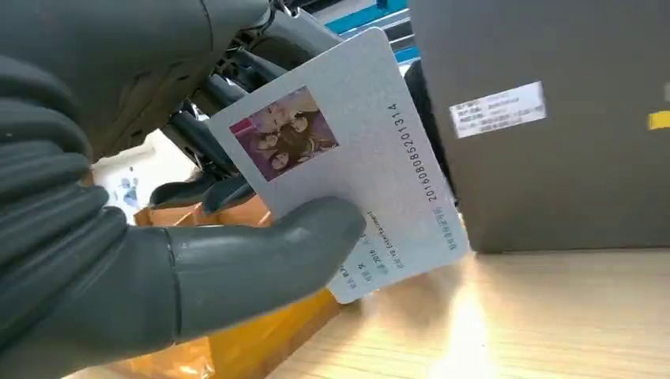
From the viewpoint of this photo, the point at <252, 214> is 28.6 centimetres away.
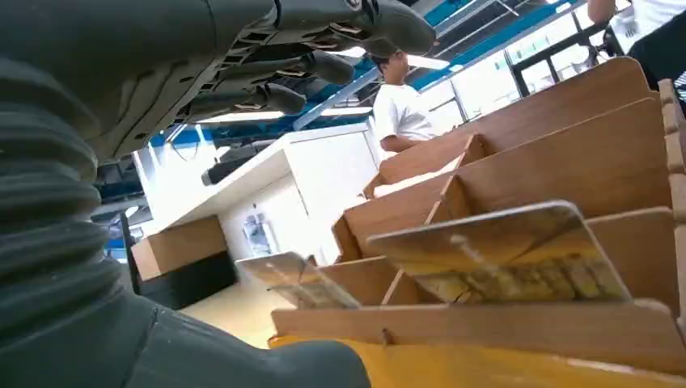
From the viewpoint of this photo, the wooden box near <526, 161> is 18.3 centimetres away.
